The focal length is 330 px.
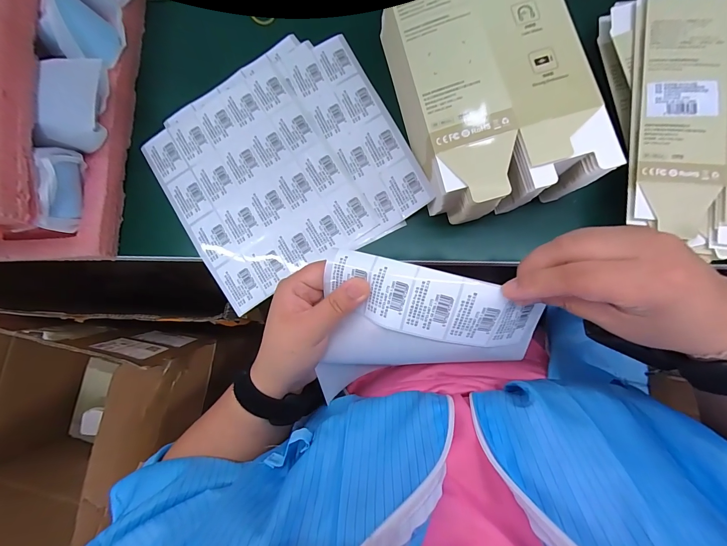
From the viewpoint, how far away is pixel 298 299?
0.817 ft

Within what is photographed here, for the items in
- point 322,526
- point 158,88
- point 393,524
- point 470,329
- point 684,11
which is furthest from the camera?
point 158,88

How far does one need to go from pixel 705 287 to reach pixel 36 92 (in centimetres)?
47.9

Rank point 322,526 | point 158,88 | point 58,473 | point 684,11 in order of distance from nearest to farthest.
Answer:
1. point 322,526
2. point 684,11
3. point 158,88
4. point 58,473

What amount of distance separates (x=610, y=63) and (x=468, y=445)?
13.71 inches

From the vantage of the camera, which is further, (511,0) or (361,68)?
(361,68)

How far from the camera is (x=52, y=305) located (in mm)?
751

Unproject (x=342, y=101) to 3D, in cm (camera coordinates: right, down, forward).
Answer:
(-2.2, -17.4, 33.2)

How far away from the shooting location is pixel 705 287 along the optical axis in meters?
0.163

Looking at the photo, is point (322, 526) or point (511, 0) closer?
point (322, 526)

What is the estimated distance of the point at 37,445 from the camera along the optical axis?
2.699ft

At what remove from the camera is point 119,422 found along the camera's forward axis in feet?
1.882

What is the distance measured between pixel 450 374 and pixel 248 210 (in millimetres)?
252

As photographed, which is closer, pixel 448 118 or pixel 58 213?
pixel 448 118

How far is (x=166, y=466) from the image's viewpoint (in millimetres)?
260

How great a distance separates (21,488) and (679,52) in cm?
137.7

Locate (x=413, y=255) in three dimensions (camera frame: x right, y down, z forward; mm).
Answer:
(47, -17, 308)

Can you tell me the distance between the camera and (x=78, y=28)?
30.2 centimetres

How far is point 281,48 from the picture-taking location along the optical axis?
0.350 meters

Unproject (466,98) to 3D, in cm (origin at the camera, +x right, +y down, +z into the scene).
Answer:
(7.5, -12.8, 24.0)

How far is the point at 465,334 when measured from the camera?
23.4 centimetres

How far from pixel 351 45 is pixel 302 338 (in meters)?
0.302

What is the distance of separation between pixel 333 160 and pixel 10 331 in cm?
65.6
